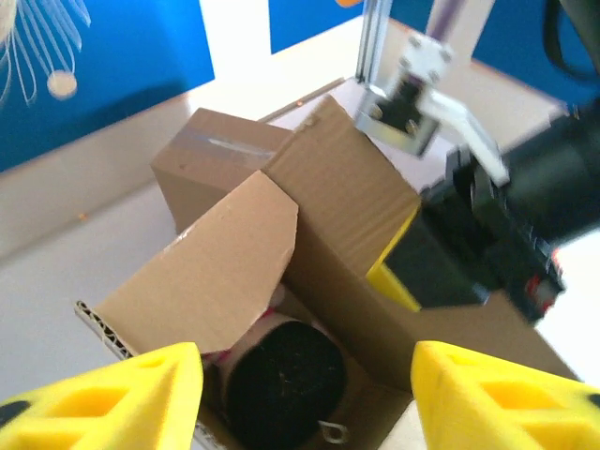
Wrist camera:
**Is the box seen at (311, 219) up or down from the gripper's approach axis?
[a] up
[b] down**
[b]

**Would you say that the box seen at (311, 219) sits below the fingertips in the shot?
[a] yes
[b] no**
[b]

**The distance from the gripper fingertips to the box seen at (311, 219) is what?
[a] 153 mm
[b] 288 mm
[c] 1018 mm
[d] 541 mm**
[a]

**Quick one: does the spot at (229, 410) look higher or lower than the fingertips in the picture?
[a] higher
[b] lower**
[b]

